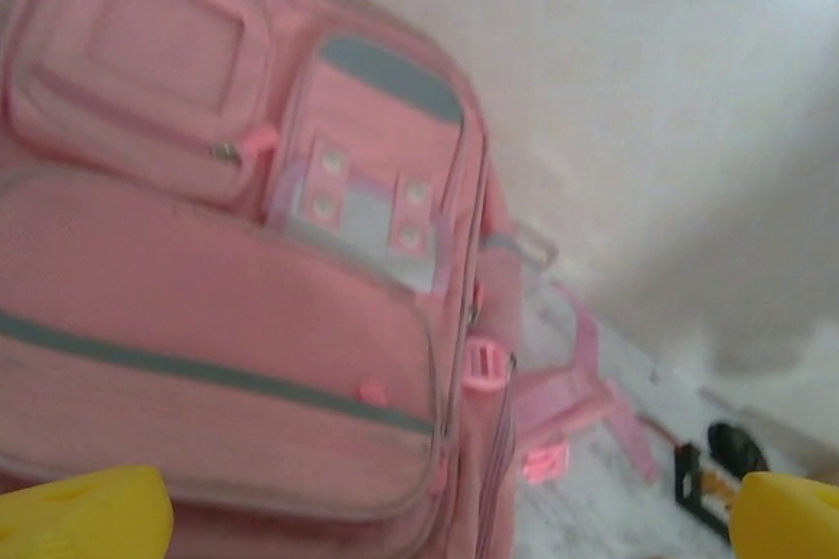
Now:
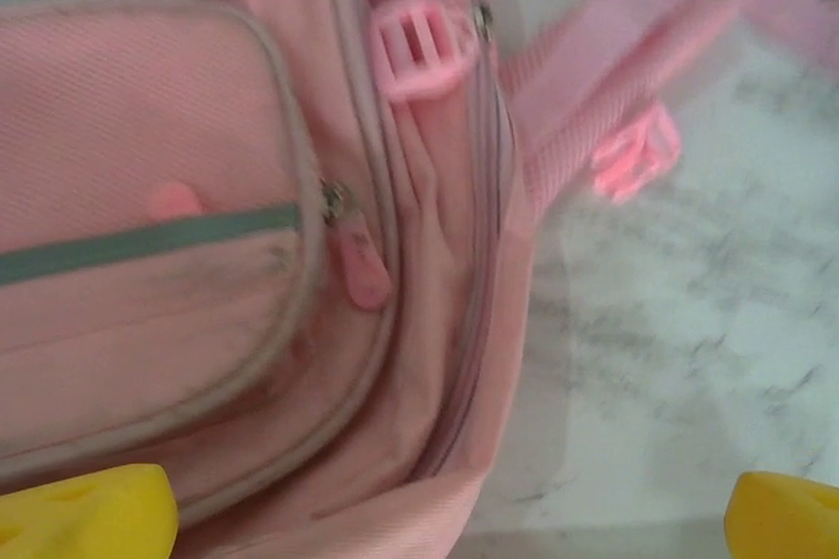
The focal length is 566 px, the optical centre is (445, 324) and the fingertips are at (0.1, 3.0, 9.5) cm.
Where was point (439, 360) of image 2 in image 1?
[476, 535]
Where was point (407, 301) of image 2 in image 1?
[449, 496]
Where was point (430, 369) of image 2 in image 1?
[472, 537]
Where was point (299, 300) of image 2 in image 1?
[429, 476]
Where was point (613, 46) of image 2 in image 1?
[558, 404]
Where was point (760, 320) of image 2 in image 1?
out of view
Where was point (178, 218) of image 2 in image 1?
[374, 403]
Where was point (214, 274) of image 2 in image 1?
[391, 443]
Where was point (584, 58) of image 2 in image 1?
[543, 403]
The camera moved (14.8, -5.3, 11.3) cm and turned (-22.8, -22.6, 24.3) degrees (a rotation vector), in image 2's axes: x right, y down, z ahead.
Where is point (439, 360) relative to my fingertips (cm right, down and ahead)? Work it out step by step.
Same point in image 1: (476, 535)
Lens distortion: small
Corrected for the turn = (476, 535) rotated by (22.8, 22.6, -24.3) degrees = (750, 232)
Disparity in x = 750 - 439 = 311 px
Pixels from centre = 750 - 445 = 305 px
Depth = (focal length * move right - pixels from centre * move ahead) / disparity = (566 * 14.8 - 305 * 11.3) / 311 = (8376.8 - 3446.5) / 311 = 4930.3 / 311 = 15.9 cm
Right of the camera = (x - centre x) * depth / focal length = (439 - 445) * 15.9 / 566 = -0.2 cm
Down from the camera = (y - centre y) * depth / focal length = (360 - 324) * 15.9 / 566 = 1.0 cm
Offset = (right, down, depth) - fingertips = (-0.2, 1.0, 15.9) - (0.1, 3.0, 9.5) = (-0.3, -2.0, 6.4) cm
Between the fingers? no
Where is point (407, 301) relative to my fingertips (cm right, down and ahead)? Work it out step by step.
Same point in image 1: (449, 496)
Lens distortion: small
Corrected for the turn = (449, 496) rotated by (22.8, 22.6, -24.3) degrees = (705, 206)
Disparity in x = 705 - 407 = 298 px
Pixels from centre = 705 - 445 = 260 px
Depth = (focal length * move right - pixels from centre * move ahead) / disparity = (566 * 14.8 - 260 * 11.3) / 298 = (8376.8 - 2938) / 298 = 5438.8 / 298 = 18.3 cm
Right of the camera = (x - centre x) * depth / focal length = (407 - 445) * 18.3 / 566 = -1.2 cm
Down from the camera = (y - centre y) * depth / focal length = (301 - 324) * 18.3 / 566 = -0.7 cm
Offset = (right, down, depth) - fingertips = (-1.2, -0.7, 18.3) - (0.1, 3.0, 9.5) = (-1.3, -3.7, 8.8) cm
Between the fingers? no
